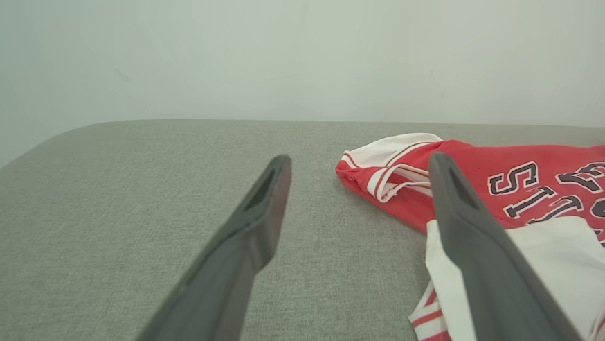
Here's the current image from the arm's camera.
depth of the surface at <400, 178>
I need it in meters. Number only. 0.285
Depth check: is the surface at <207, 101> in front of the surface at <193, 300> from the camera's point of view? nope
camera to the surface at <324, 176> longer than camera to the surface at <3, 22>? nope
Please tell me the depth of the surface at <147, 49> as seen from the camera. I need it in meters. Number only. 0.609
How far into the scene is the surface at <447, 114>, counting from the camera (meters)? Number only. 0.636
